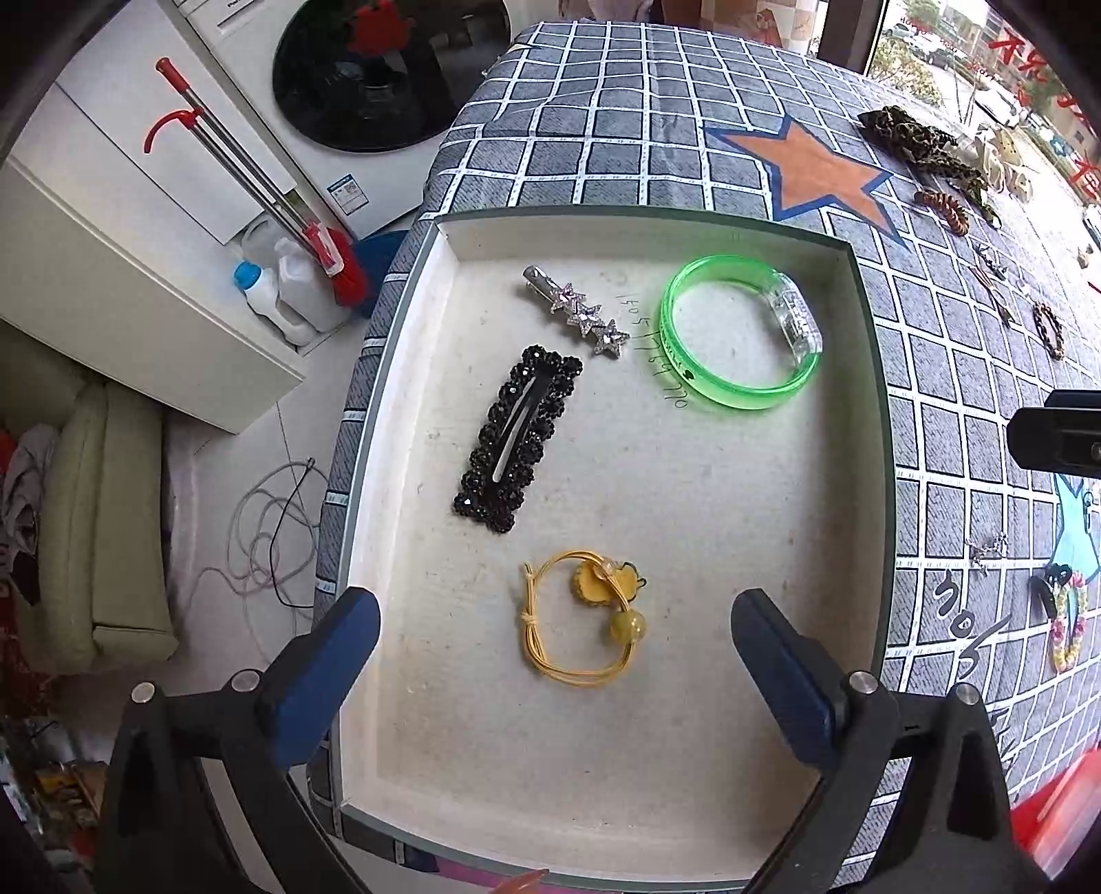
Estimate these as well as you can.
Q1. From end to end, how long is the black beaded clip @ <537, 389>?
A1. 80 millimetres

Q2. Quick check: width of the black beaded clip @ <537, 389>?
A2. 27 millimetres

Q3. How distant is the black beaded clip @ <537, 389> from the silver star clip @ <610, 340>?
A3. 40 millimetres

